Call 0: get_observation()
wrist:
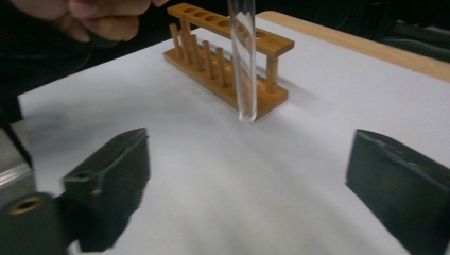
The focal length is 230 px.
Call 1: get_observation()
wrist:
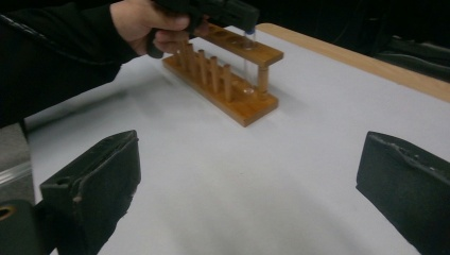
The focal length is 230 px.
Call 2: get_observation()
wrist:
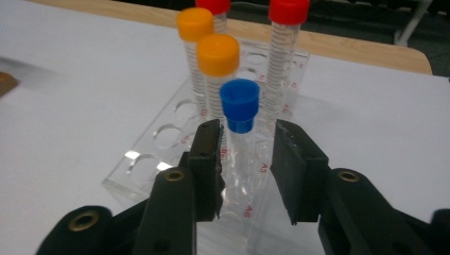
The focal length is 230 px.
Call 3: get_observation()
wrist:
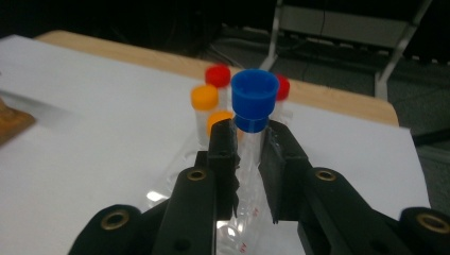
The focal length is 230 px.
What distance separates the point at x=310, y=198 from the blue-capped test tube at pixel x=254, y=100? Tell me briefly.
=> Straight line: 3.3 centimeters.
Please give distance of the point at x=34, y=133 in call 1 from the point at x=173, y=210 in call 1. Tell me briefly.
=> approx 25.7 centimeters
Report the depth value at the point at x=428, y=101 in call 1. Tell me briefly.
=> Close to 33.1 centimeters.
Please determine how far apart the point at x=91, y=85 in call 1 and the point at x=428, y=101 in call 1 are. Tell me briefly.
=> Approximately 48.5 centimeters.
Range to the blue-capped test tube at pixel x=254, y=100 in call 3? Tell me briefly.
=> Approximately 6.7 centimeters.
